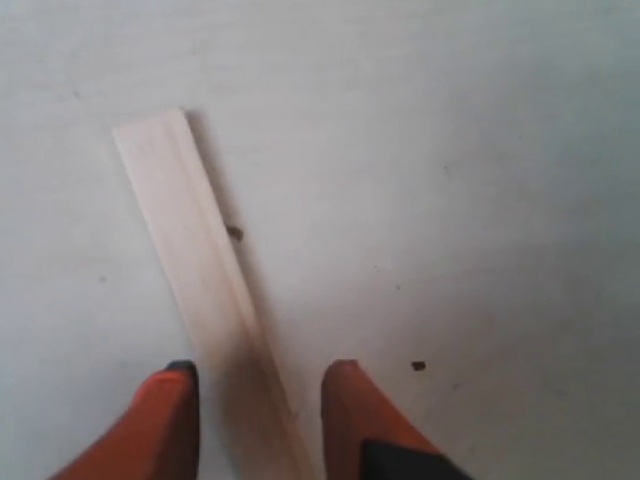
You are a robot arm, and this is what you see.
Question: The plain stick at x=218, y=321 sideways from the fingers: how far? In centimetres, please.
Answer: 1.2 cm left

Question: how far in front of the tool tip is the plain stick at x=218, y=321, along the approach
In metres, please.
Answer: roughly 0.033 m

